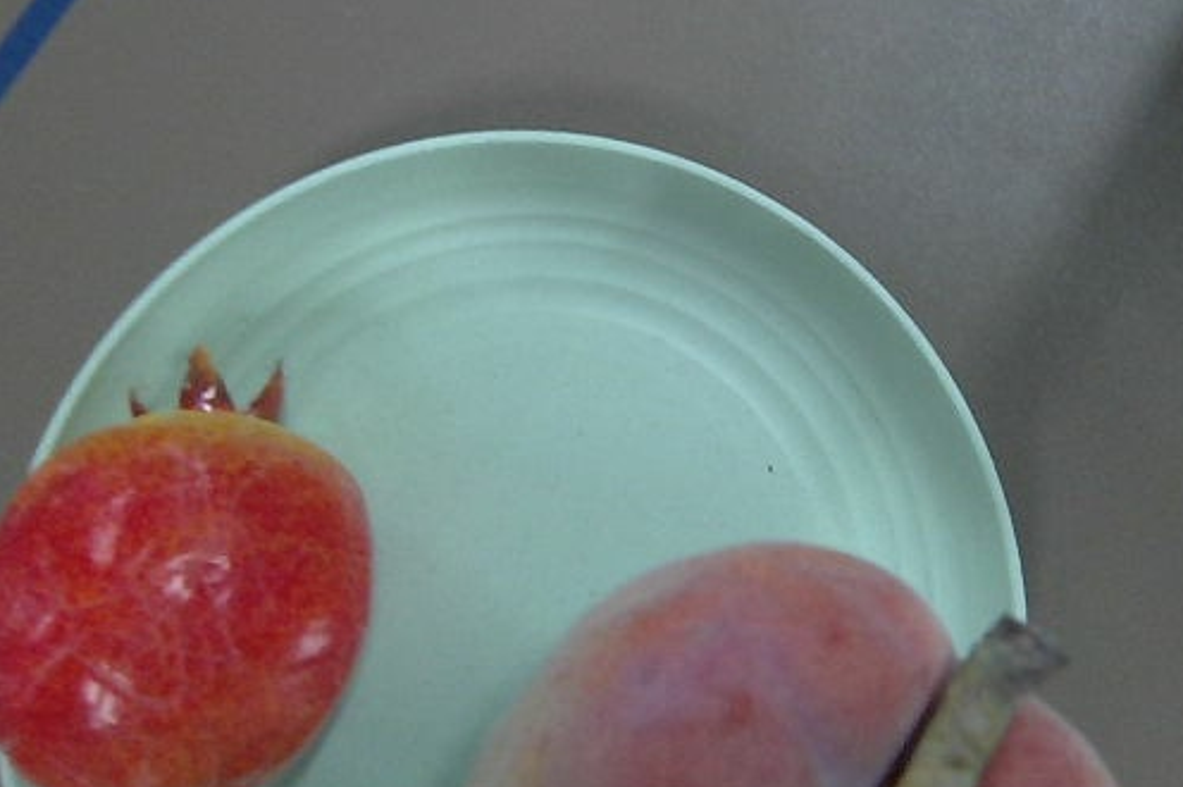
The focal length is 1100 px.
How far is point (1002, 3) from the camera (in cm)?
28.5
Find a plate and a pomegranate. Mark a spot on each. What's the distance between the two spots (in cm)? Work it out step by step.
Plate: at (590, 356), depth ~ 27.1 cm
Pomegranate: at (172, 606), depth ~ 20.8 cm
Gap in the image plane ~ 8.5 cm
Depth gap = 27.1 - 20.8 = 6.3 cm
Distance = sqrt(gap in the image plane**2 + depth gap**2) = sqrt(8.5**2 + 6.3**2) = 10.6 cm
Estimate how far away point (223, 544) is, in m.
0.213
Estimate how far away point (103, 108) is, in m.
0.292
